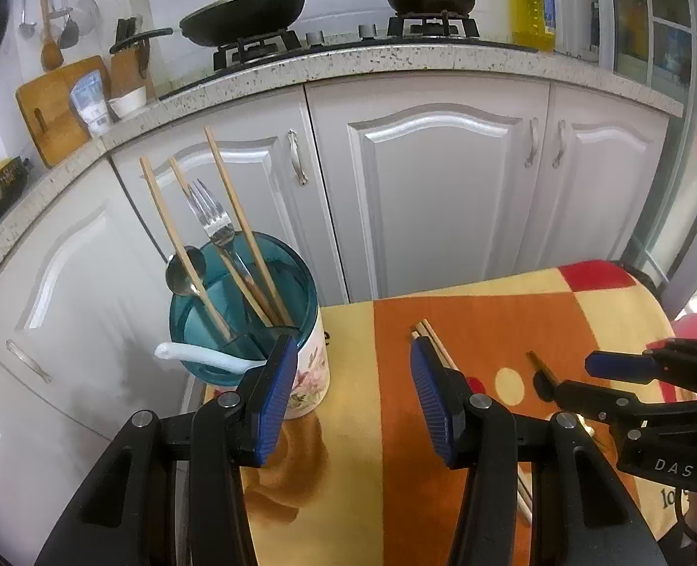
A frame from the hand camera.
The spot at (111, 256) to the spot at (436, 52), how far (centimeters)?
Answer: My estimate is 70.9 cm.
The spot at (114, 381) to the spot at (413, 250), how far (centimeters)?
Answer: My estimate is 71.5 cm.
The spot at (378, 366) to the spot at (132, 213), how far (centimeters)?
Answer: My estimate is 63.9 cm.
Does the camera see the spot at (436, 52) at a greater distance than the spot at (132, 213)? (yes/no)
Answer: No
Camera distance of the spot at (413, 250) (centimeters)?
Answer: Roughly 66.8 cm.
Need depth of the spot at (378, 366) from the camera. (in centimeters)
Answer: The spot at (378, 366) sits about 29.7 cm away.
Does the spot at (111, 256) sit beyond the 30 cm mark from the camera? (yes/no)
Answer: Yes
